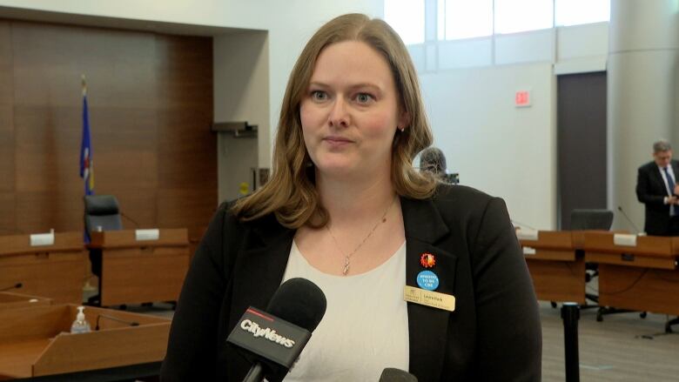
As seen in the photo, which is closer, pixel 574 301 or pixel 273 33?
pixel 574 301

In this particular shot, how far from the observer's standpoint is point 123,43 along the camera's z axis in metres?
14.5

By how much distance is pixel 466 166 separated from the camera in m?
16.1

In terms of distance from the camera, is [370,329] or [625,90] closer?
[370,329]

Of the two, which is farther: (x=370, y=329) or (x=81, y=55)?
(x=81, y=55)

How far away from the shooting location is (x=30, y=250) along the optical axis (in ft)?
32.6

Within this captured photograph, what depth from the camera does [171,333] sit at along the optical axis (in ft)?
5.79

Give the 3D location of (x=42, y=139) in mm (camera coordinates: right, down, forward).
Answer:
(-4234, -732, 13617)

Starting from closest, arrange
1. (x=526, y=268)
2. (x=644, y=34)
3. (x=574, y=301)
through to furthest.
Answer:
(x=526, y=268)
(x=574, y=301)
(x=644, y=34)

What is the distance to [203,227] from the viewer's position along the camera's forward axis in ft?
49.5

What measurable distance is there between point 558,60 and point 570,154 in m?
1.48

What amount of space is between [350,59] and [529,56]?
46.0 feet

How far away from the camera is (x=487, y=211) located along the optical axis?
172 centimetres

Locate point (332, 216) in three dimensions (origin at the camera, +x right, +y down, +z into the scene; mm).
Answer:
(-13, 49, 1872)

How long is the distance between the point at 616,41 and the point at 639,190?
11.5 feet

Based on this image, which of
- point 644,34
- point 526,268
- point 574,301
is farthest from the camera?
point 644,34

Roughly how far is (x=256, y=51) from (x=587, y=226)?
6387 mm

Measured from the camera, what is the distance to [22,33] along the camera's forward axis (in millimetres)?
13328

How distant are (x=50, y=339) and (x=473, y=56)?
486 inches

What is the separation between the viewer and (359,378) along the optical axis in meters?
1.69

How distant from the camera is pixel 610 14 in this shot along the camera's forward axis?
13359 millimetres

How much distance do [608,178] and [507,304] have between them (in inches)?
492

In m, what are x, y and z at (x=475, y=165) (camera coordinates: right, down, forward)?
(2.27, -0.42, 15.96)
